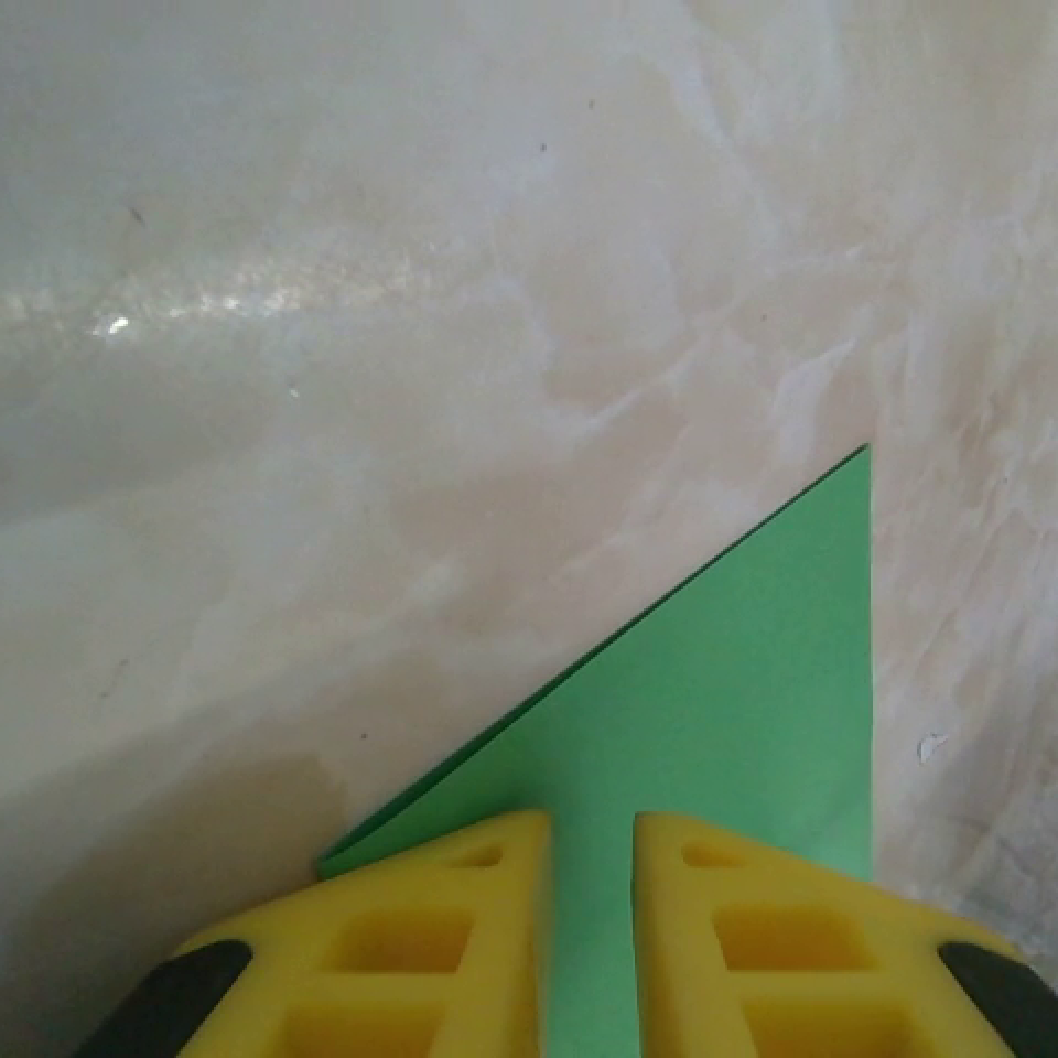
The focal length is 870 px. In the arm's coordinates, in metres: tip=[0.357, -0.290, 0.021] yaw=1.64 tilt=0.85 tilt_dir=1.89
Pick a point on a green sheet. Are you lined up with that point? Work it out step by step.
Green sheet: at (724, 710)
Where the gripper would land if lowered vertically: (554, 831)
Error right in the image ≈ 0.032 m
Error up in the image ≈ 0.004 m
Image right, in the arm's axes = (cos(yaw), sin(yaw)) = (cos(1.64), sin(1.64)) = (-0.069, 0.998)
Image up, in the arm's axes = (-sin(yaw), cos(yaw)) = (-0.998, -0.069)
Move = error right * image right + error up * image up = 0.032 * (-0.069, 0.998) + 0.004 * (-0.998, -0.069) = (-0.006, 0.032) m
Goal = tip + move = (0.357, -0.290) + (-0.006, 0.032) = (0.351, -0.258) m
Distance to move = sqrt((-0.006)^2 + 0.032^2) = 0.033 m
Lined up (within 0.02 m)? 0.033 >= 0.02, so no
